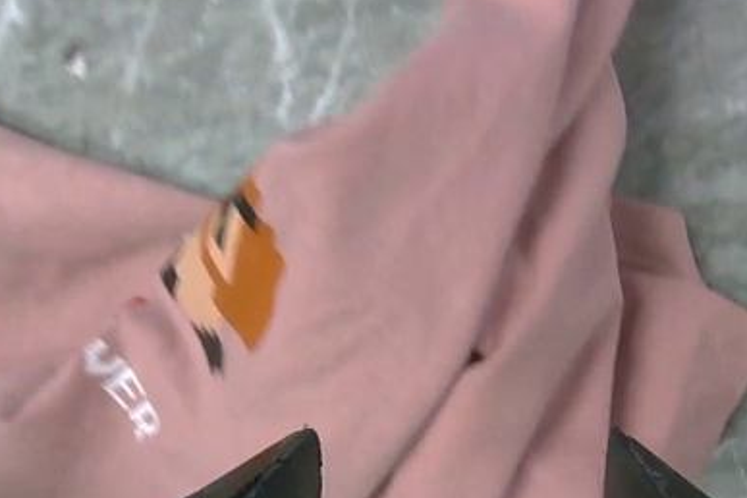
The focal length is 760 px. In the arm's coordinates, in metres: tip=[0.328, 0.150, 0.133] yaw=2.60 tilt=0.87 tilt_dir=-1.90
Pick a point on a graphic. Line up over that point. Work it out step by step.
Graphic: pixel (224, 273)
Where the gripper would land: (543, 409)
Offset right in the picture ≈ -0.090 m
Offset up in the picture ≈ 0.041 m
Picture right, in the arm's axes = (cos(yaw), sin(yaw)) = (cos(2.60), sin(2.60)) = (-0.857, 0.516)
Picture up, in the arm's axes = (-sin(yaw), cos(yaw)) = (-0.516, -0.857)
Move = offset right × picture right + offset up × picture up = -0.090 × (-0.857, 0.516) + 0.041 × (-0.516, -0.857) = (0.056, -0.082) m
Goal = tip + move = (0.328, 0.150) + (0.056, -0.082) = (0.384, 0.068) m
Length of the move = √(0.056² + (-0.082)²) = 0.099 m
Lined up before the move (within 0.02 m)? 0.099 ≥ 0.02, so no
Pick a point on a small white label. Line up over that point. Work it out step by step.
Small white label: pixel (120, 385)
Where the gripper would land: (543, 409)
Offset right in the picture ≈ -0.158 m
Offset up in the picture ≈ 0.004 m
Picture right, in the arm's axes = (cos(yaw), sin(yaw)) = (cos(2.60), sin(2.60)) = (-0.857, 0.516)
Picture up, in the arm's axes = (-sin(yaw), cos(yaw)) = (-0.516, -0.857)
Move = offset right × picture right + offset up × picture up = -0.158 × (-0.857, 0.516) + 0.004 × (-0.516, -0.857) = (0.133, -0.085) m
Goal = tip + move = (0.328, 0.150) + (0.133, -0.085) = (0.461, 0.065) m
Length of the move = √(0.133² + (-0.085)²) = 0.158 m
Lined up before the move (within 0.02 m)? 0.158 ≥ 0.02, so no
